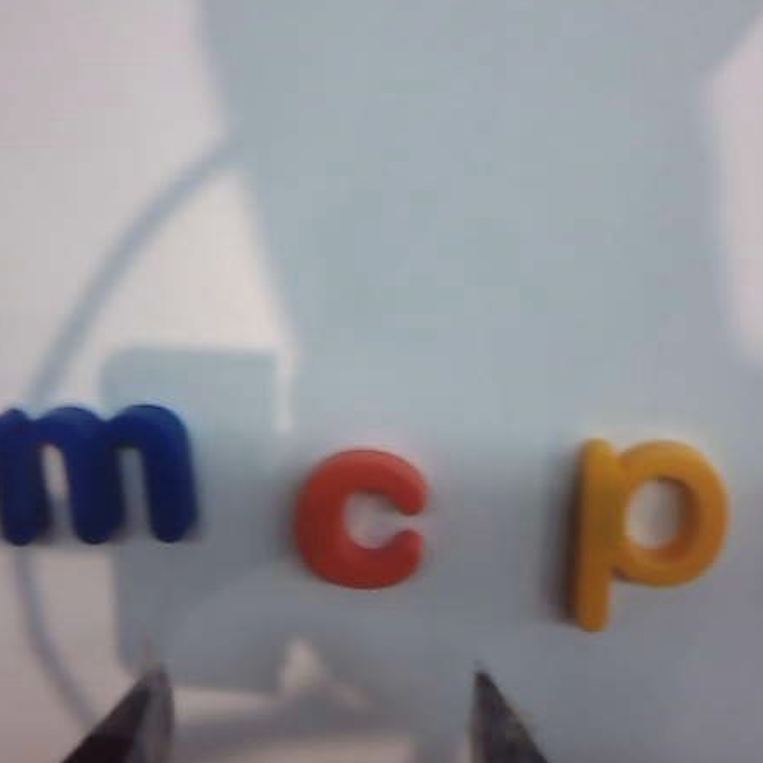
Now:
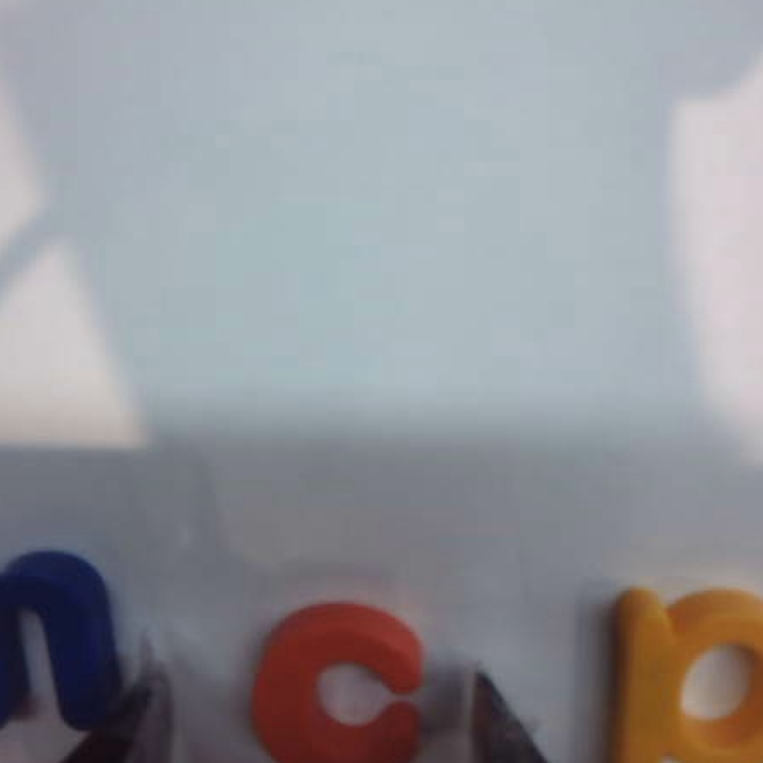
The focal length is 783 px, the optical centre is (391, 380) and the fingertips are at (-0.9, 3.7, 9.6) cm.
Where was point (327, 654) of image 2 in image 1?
[354, 481]
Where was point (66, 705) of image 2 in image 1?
[155, 523]
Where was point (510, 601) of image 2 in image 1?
[495, 447]
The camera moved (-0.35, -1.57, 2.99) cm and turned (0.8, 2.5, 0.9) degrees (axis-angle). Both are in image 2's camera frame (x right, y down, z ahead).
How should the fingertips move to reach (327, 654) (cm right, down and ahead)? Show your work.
Same point in image 1: (354, 481)
Lens distortion: small
With the camera's turn undone = (354, 481) rotated by (-0.8, -2.5, -0.9) degrees = (321, 493)
Disparity in y = 493 - 654 = -161 px
Pixels from centre = 493 - 380 = 113 px
Depth = (focal length × move down - pixels from centre × move ahead) / disparity = (783 × (-1.57) - 113 × 2.99) / (-161) = (-1229.31 - 337.87) / (-161) = -1567.18 / (-161) = 9.7 cm
Right of the camera = (x - centre x) × depth / focal length = (327 - 391) × 9.7 / 783 = -0.8 cm
Down from the camera = (y - centre y) × depth / focal length = (654 - 380) × 9.7 / 783 = 3.4 cm
From the fingertips = (right, down, depth) - fingertips = (-0.8, 3.4, 9.7) - (-0.9, 3.7, 9.6) = (0.1, -0.3, 0.1) cm
Between the fingers? yes
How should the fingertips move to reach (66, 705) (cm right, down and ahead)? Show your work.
Same point in image 1: (155, 523)
Lens distortion: small
With the camera's turn undone = (155, 523) rotated by (-0.8, -2.5, -0.9) degrees = (119, 540)
Disparity in y = 540 - 705 = -165 px
Pixels from centre = 540 - 380 = 160 px
Depth = (focal length × move down - pixels from centre × move ahead) / disparity = (783 × (-1.57) - 160 × 2.99) / (-165) = (-1229.31 - 478.4) / (-165) = -1707.71 / (-165) = 10.3 cm
Right of the camera = (x - centre x) × depth / focal length = (66 - 391) × 10.3 / 783 = -4.3 cm
Down from the camera = (y - centre y) × depth / focal length = (705 - 380) × 10.3 / 783 = 4.3 cm
From the fingertips = (right, down, depth) - fingertips = (-4.3, 4.3, 10.3) - (-0.9, 3.7, 9.6) = (-3.4, 0.6, 0.7) cm
Between the fingers? maybe
